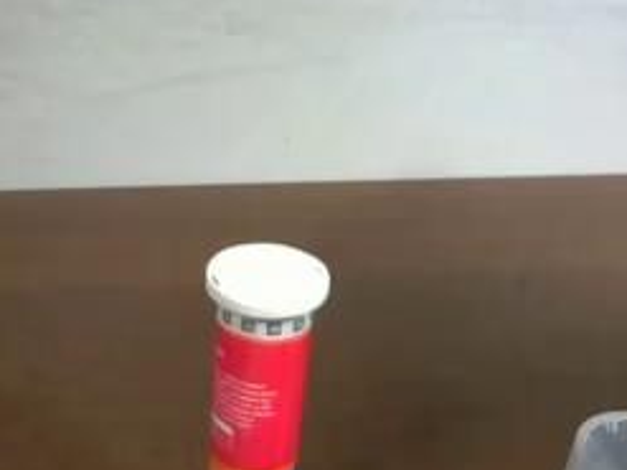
What is the distance between the camera and the point at <567, 146>?
[1] 70.5 centimeters
[2] 45.8 centimeters
[3] 19.4 centimeters
[4] 29.8 centimeters
[1]
Check if the point at <442, 443> is closer to camera than the point at <115, 118>.
[1] Yes
[2] No
[1]
Depth comparison between the point at <36, 100> and the point at <303, 362>: which is farther?
[1] the point at <36, 100>
[2] the point at <303, 362>
[1]
Camera-to-point at <625, 90> range?
[1] 69.5 centimeters
[2] 33.7 centimeters
[1]
What's the distance to the point at <620, 402> from the camera position?
[1] 80.6 centimeters
[2] 43.9 centimeters
[2]
